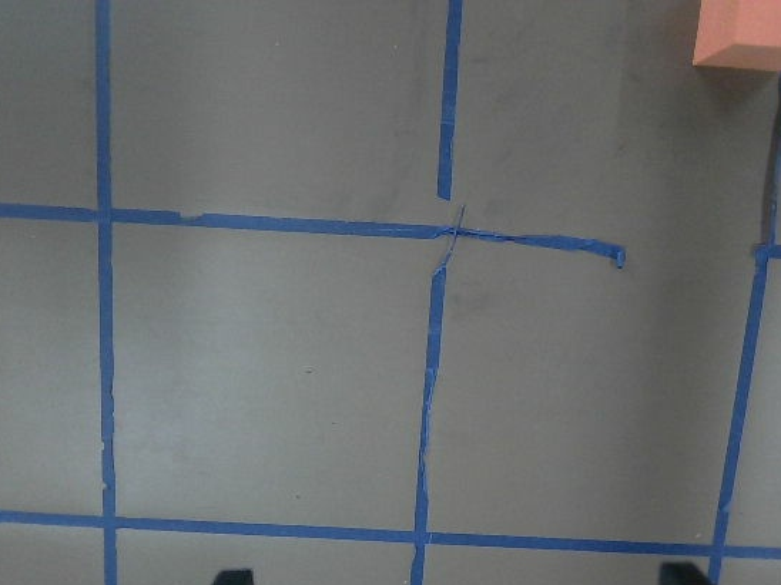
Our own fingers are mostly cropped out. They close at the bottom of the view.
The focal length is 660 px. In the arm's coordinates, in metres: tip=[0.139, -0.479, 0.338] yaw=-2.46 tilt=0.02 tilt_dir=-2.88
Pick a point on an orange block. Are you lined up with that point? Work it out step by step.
Orange block: pixel (744, 34)
Where the gripper would land: (416, 371)
Offset right in the picture ≈ 0.205 m
Offset up in the picture ≈ 0.215 m
Picture right, in the arm's axes = (cos(yaw), sin(yaw)) = (cos(-2.46), sin(-2.46)) = (-0.777, -0.630)
Picture up, in the arm's axes = (-sin(yaw), cos(yaw)) = (0.630, -0.777)
Move = offset right × picture right + offset up × picture up = 0.205 × (-0.777, -0.630) + 0.215 × (0.630, -0.777) = (-0.024, -0.296) m
Goal = tip + move = (0.139, -0.479) + (-0.024, -0.296) = (0.115, -0.775) m
Distance to move = √((-0.024)² + (-0.296)²) = 0.297 m
Lined up (within 0.02 m)? 0.297 ≥ 0.02, so no
